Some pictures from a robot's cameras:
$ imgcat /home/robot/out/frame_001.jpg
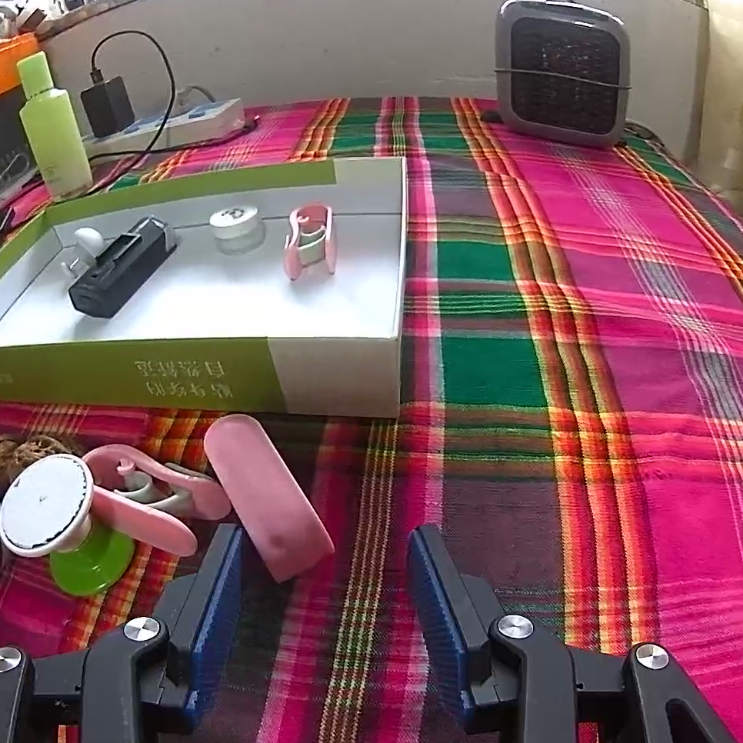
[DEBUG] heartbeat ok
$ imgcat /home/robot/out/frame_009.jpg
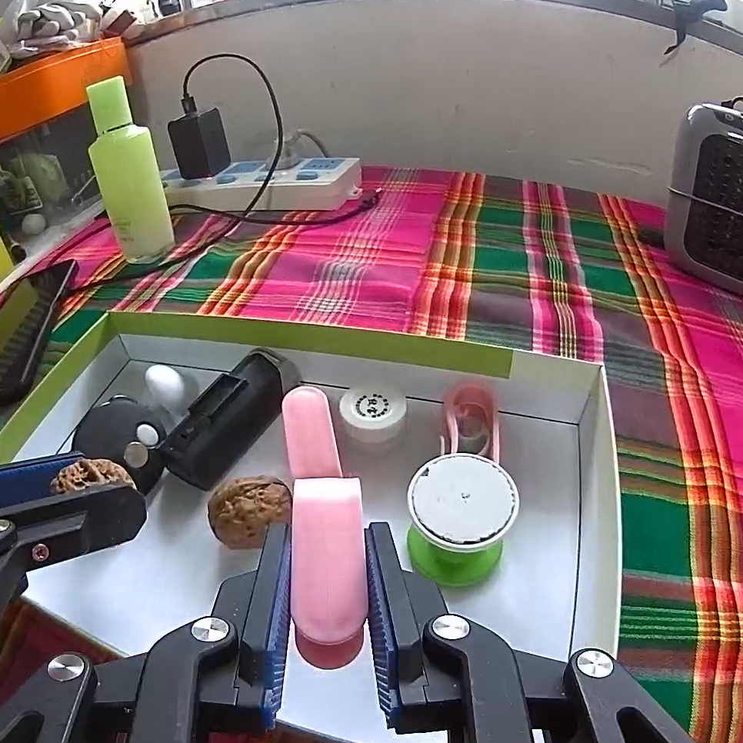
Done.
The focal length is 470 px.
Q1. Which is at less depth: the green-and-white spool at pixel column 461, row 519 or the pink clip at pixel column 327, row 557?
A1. the pink clip

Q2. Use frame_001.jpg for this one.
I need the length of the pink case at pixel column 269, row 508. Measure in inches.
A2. Around 1.9 inches long.

